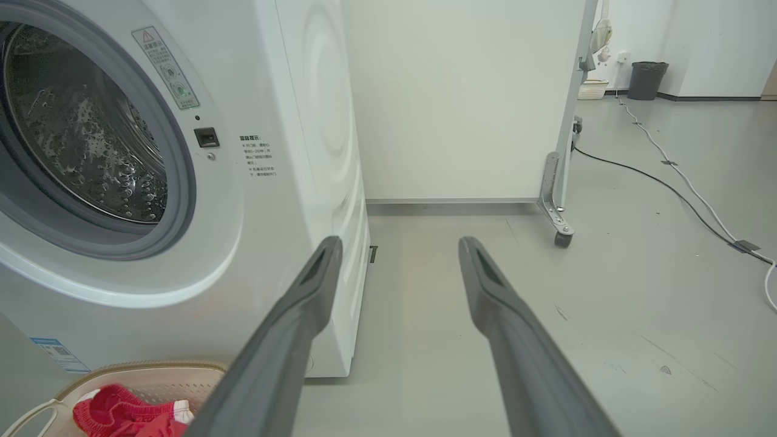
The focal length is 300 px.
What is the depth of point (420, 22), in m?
0.717
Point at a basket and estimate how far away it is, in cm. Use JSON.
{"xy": [162, 381], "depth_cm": 44.9}
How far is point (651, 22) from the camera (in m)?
2.204
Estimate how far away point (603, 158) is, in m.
1.387
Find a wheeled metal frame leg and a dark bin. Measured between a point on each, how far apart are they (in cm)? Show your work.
Wheeled metal frame leg: pixel (565, 231), depth ≈ 81.9 cm
Dark bin: pixel (648, 71), depth ≈ 224.4 cm
Gap in the image plane ≈ 193.4 cm
Depth gap = 224.4 - 81.9 = 142.5 cm
Straight-line distance = √(gap in the image plane² + depth gap²) = √(193.4² + 142.5²) = 240.2 cm
